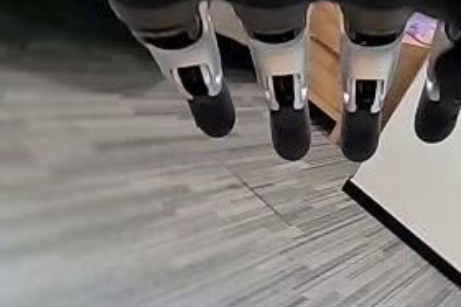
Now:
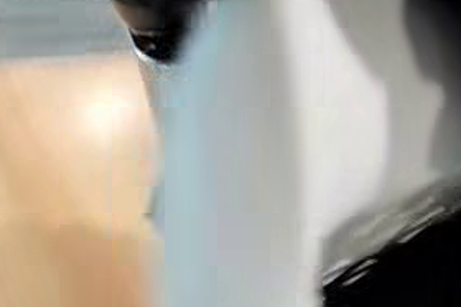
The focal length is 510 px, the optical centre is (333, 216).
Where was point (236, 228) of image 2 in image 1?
out of view
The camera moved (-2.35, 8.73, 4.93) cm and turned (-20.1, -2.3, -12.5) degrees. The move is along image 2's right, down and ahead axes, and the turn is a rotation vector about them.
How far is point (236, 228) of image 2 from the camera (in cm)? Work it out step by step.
Match in image 1: out of view, so can't triangulate
Depth by eye ≈ 6.2 cm
